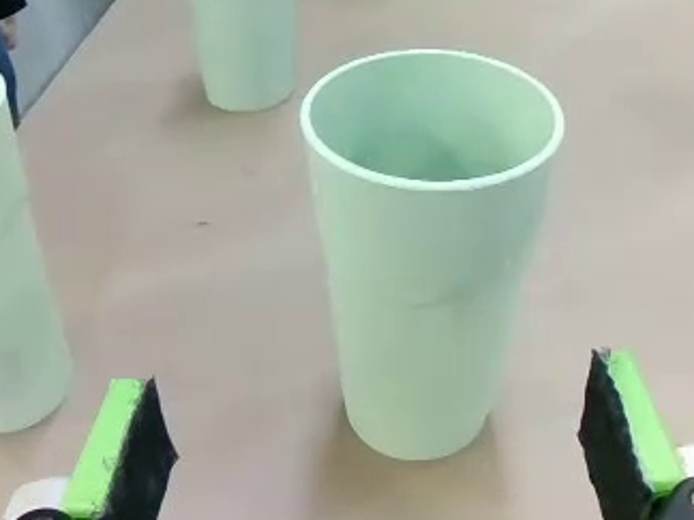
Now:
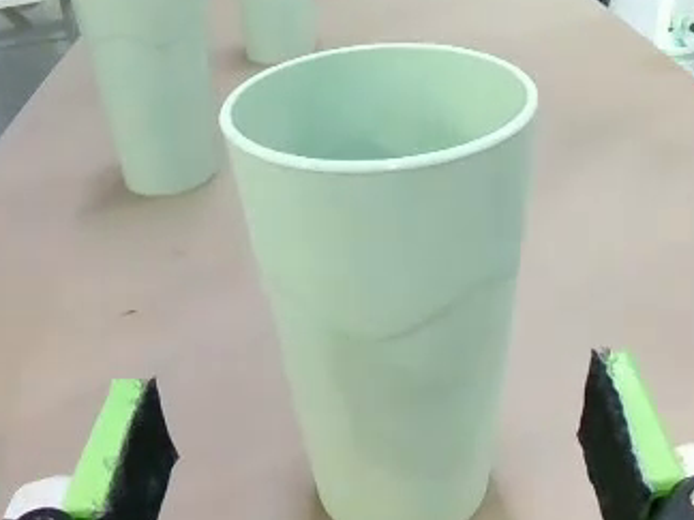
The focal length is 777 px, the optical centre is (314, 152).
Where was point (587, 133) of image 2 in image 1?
[638, 103]
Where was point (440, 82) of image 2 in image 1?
[492, 91]
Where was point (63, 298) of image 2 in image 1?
[141, 203]
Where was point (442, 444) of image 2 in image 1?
[449, 391]
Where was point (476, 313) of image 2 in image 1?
[489, 298]
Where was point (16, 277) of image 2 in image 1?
[99, 178]
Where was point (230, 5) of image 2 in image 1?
out of view
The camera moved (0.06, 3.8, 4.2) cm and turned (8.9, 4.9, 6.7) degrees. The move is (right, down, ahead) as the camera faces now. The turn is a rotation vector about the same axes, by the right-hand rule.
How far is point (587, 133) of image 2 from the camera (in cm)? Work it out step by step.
Match in image 1: (638, 103)
Lens distortion: too large to triangulate
Estimated depth ≈ 53.1 cm
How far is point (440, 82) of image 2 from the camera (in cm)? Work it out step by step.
Match in image 1: (492, 91)
Lens distortion: small
Without the rotation = (492, 91) rotated by (-8.9, -4.9, -6.7) degrees = (422, 196)
Shift in y = 196 - 82 = 114 px
Pixels from centre = 196 - 152 = 44 px
Depth = (focal length × move down - pixels from centre × move ahead) / shift = (777 × 3.8 - 44 × 4.2) / 114 = (2952.6 - 184.8) / 114 = 2767.8 / 114 = 24.3 cm
